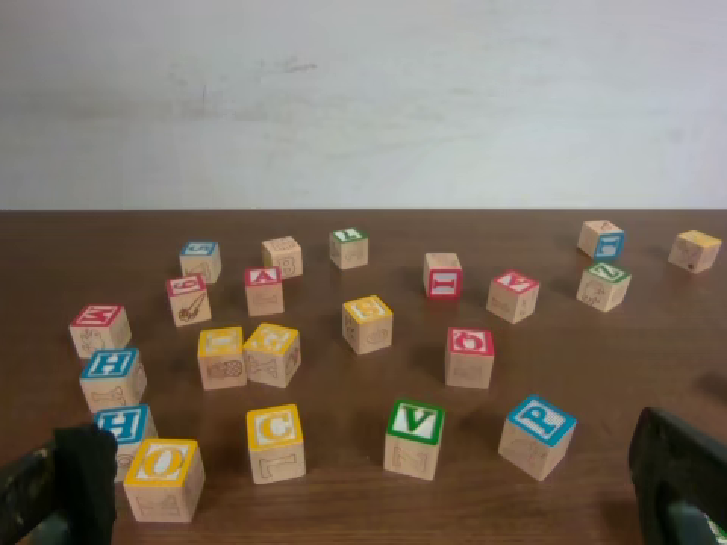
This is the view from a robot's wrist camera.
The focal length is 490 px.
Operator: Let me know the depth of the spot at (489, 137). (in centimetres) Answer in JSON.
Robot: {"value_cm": 58.6}
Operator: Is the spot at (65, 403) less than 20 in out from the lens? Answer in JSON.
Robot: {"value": true}
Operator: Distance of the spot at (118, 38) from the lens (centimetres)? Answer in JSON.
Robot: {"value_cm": 51.9}
